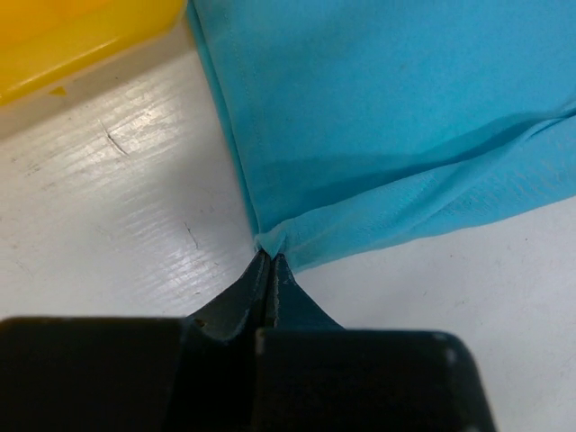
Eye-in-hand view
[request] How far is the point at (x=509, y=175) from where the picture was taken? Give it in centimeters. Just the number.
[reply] 20
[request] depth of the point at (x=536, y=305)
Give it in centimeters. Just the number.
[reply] 26
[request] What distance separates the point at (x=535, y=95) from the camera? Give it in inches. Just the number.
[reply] 8
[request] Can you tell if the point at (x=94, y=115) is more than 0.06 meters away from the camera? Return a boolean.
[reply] True
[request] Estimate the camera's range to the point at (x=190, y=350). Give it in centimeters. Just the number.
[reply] 4
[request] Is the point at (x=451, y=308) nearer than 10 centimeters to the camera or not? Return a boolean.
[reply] False
